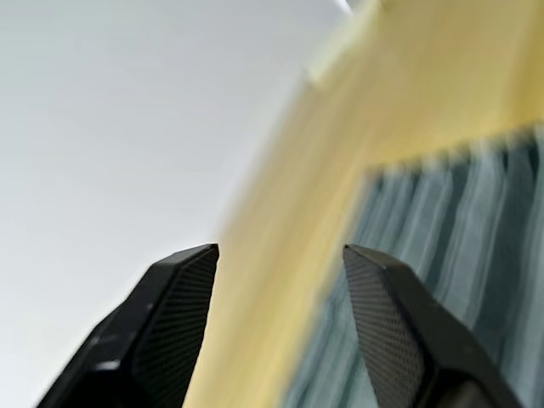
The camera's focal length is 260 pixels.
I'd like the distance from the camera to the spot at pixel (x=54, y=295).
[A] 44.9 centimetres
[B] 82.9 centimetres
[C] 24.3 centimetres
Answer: A
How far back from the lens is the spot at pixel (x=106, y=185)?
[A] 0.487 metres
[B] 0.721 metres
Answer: A
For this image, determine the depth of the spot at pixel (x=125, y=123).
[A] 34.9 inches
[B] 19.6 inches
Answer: B
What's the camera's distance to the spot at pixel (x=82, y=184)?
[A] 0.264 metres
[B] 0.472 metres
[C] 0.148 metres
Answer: B
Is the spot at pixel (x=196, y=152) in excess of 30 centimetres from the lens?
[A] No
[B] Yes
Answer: B
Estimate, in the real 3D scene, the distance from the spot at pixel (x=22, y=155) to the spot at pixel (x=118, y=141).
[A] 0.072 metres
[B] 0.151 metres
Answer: B
